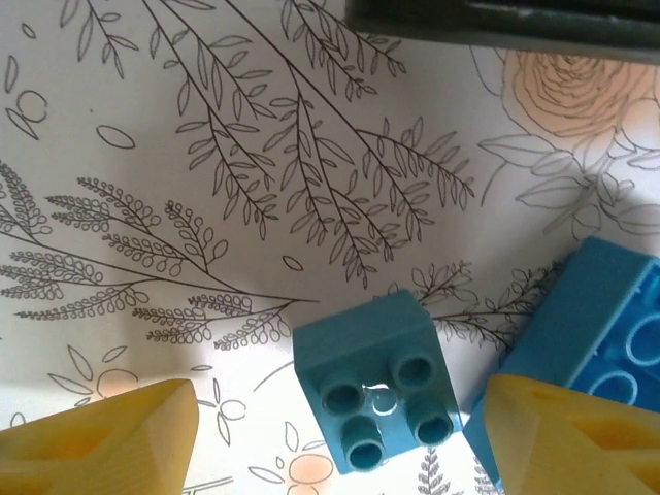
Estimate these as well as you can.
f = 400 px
Prompt: Which way should I push the small blue lego at pixel (376, 392) to get it closer to the bigger blue lego at pixel (608, 330): right or left, from the camera's view?
Response: Right.

Prompt: If someone said the small blue lego at pixel (376, 392) is to the right of the bigger blue lego at pixel (608, 330) in this photo, would they be wrong?
Response: Yes.

